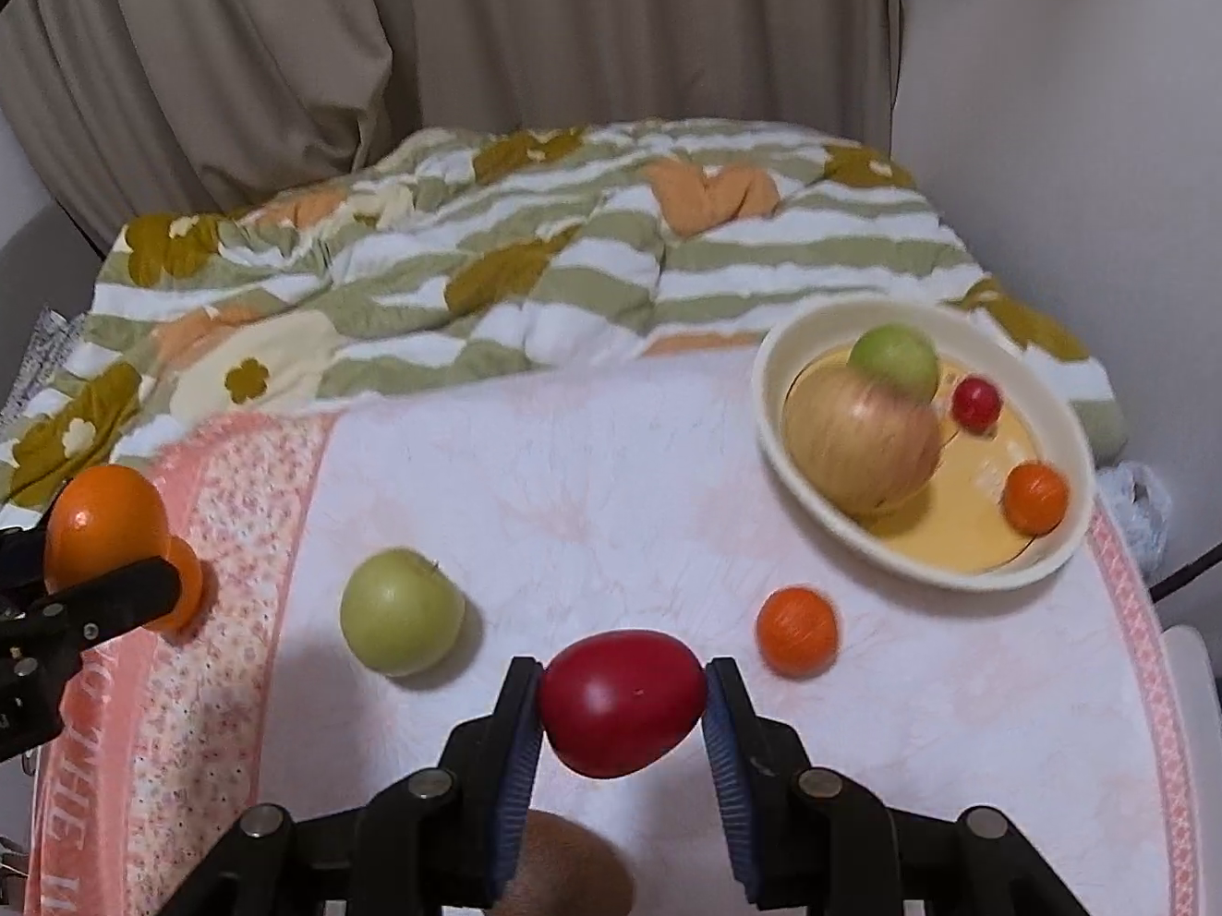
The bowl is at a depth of 305 millimetres.
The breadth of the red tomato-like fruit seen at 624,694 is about 34 millimetres.
